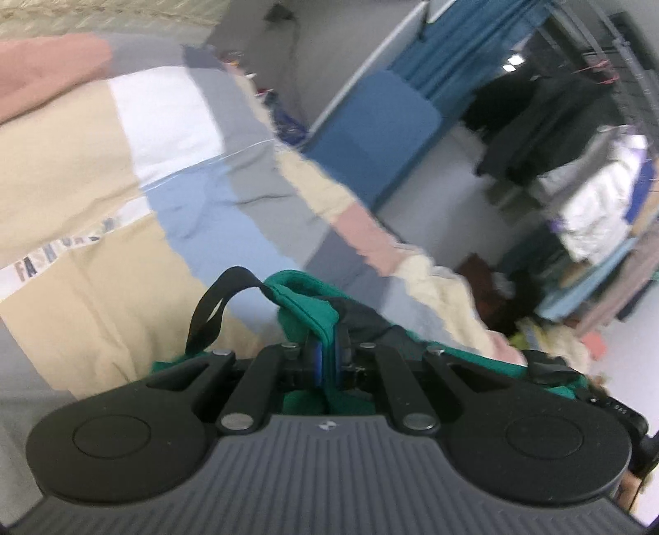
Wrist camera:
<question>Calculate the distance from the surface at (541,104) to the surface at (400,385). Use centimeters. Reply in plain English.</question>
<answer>In the real scene, the surface at (541,104) and the surface at (400,385) are separated by 152.5 cm, point to point.</answer>
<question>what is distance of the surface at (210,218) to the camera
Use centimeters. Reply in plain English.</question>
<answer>The surface at (210,218) appears at a camera distance of 44.3 cm.</answer>
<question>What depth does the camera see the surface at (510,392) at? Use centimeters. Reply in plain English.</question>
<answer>The camera is separated from the surface at (510,392) by 6.3 cm.</answer>
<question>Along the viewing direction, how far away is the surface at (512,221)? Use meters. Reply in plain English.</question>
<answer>The depth of the surface at (512,221) is 1.716 m.</answer>
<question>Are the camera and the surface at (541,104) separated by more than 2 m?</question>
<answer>No</answer>
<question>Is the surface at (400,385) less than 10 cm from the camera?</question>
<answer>Yes</answer>
